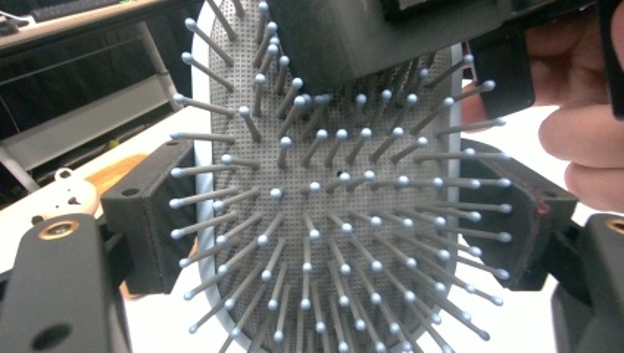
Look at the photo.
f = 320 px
1. How far does the camera sit from the surface at column 521, row 274?
7.9 cm.
2. How much is the distance from the surface at column 174, row 247 to the surface at column 334, row 169?
4.8 cm.
3. The surface at column 174, row 247 is how far from the camera?
8.2 cm.
4. What distance separates the surface at column 11, row 112 from the camera?
136.1 cm.
5. What is the distance between the surface at column 252, row 191 and the surface at column 127, row 62, measured point to point?
184.0 cm.
